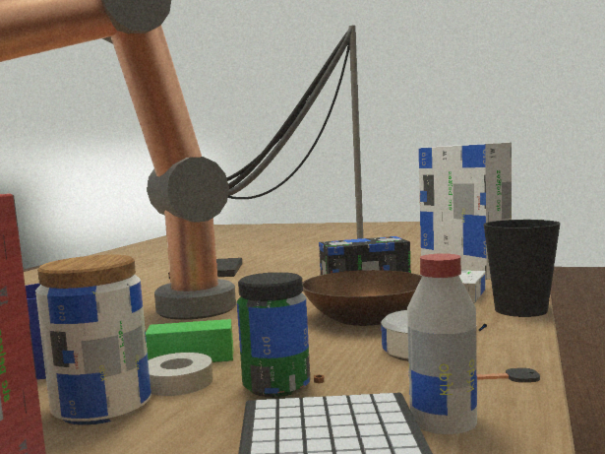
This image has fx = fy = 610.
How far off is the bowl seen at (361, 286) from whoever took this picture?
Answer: 859 mm
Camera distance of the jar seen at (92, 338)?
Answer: 487 mm
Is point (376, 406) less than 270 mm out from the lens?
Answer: no
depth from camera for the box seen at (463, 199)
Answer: 1013 mm
